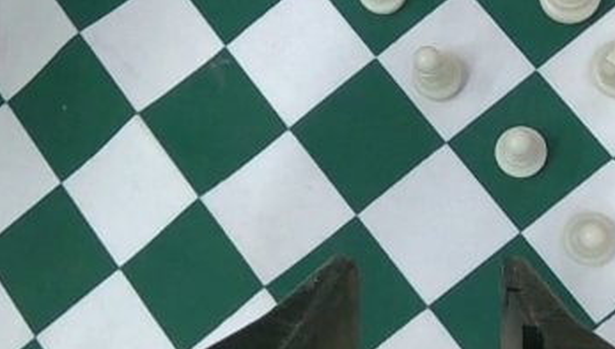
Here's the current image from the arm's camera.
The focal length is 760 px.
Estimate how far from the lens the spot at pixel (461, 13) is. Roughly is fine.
24 centimeters
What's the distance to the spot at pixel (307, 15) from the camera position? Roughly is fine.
26 centimeters
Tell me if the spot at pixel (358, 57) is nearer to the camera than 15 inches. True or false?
true
